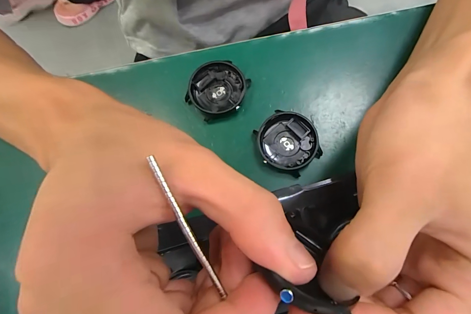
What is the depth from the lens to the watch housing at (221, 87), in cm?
22.2
